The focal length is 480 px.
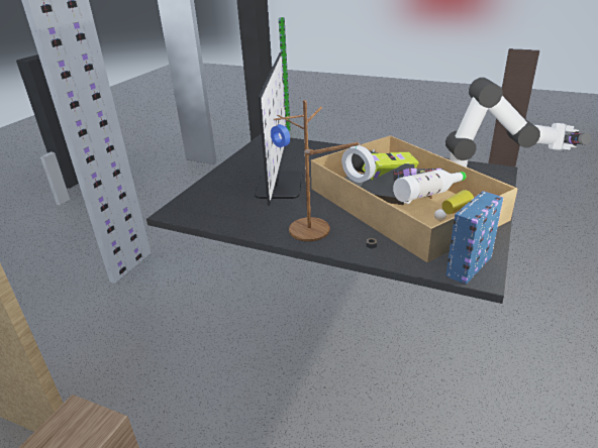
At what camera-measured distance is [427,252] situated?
1.393m

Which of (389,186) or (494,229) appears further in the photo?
(389,186)

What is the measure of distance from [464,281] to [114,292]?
1898 mm

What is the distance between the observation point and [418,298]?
2399 millimetres

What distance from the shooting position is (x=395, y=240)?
150.5 centimetres

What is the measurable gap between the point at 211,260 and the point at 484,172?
5.132 ft

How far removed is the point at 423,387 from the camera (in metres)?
1.934

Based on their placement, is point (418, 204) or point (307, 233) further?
point (418, 204)

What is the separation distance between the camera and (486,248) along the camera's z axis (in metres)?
1.347

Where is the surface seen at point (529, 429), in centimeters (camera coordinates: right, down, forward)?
(85.5, 76.1, 175.2)

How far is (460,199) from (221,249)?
1.639 metres

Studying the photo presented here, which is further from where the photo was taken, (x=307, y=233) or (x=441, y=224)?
(x=307, y=233)

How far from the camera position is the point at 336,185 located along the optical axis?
1.685m

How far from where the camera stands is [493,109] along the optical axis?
1697 mm

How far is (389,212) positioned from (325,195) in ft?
1.137

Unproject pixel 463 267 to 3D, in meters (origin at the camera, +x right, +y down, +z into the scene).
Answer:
(0.449, 0.120, 1.297)

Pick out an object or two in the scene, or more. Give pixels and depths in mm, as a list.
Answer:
- monitor (272,153): 1638 mm
- box (473,236): 1232 mm
- cup (457,202): 1547 mm

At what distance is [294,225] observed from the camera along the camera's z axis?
1.593 m
